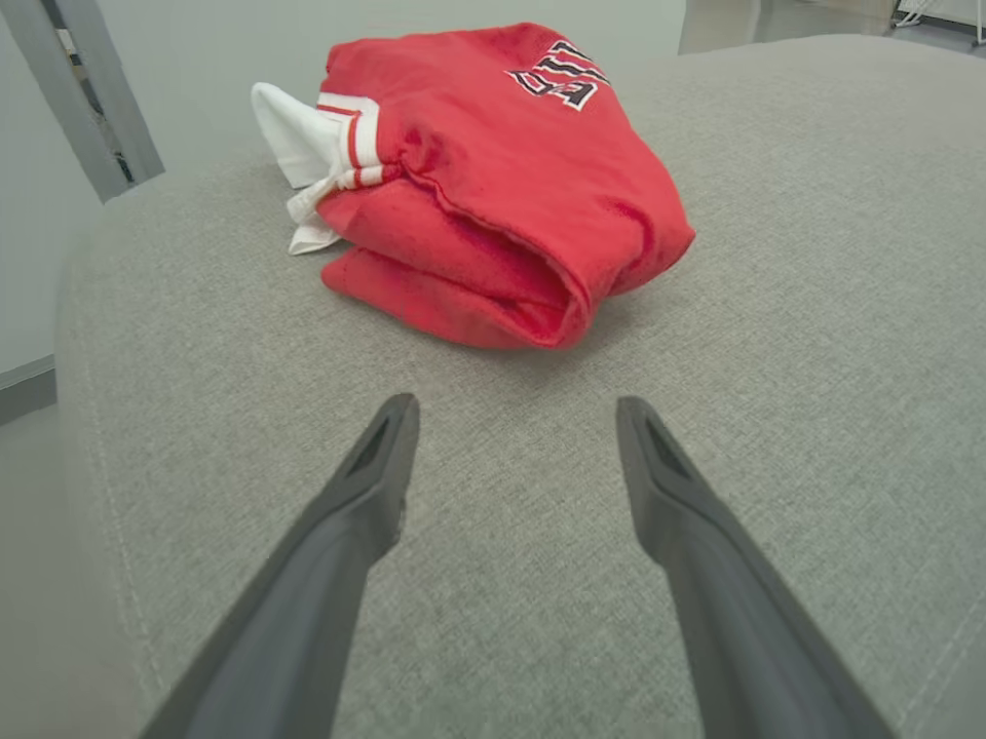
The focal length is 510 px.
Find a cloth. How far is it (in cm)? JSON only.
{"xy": [473, 165], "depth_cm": 17.4}
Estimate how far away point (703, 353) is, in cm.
18.4
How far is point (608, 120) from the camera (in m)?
0.206
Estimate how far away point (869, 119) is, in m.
0.356
